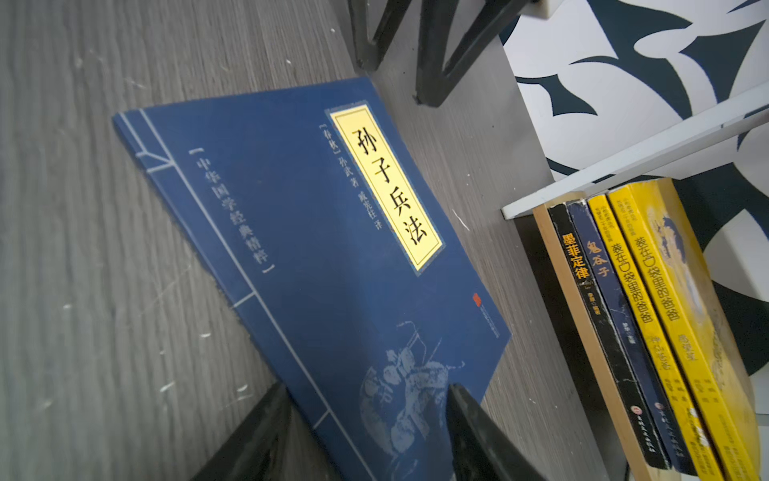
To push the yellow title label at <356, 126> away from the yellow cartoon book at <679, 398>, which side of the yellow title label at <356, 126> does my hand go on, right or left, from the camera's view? right
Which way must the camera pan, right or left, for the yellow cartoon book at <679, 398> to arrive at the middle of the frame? right
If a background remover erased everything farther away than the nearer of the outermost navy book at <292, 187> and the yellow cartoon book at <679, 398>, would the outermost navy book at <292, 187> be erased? no
